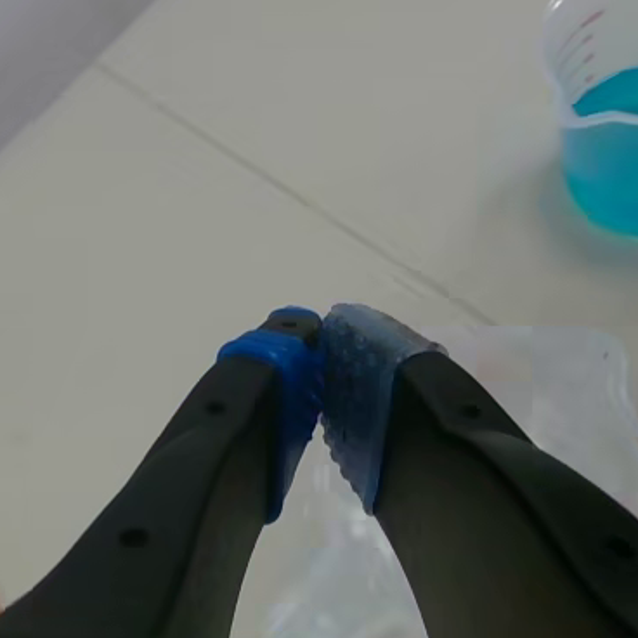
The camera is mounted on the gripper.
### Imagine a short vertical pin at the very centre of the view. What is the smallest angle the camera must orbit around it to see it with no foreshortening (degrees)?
59

